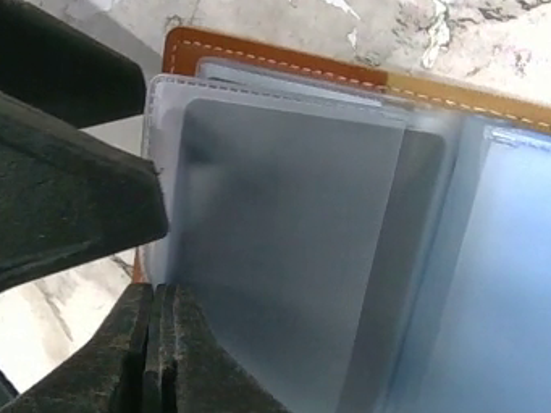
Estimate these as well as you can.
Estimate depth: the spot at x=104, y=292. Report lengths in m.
0.213 meters.
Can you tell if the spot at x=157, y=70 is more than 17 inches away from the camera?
No.
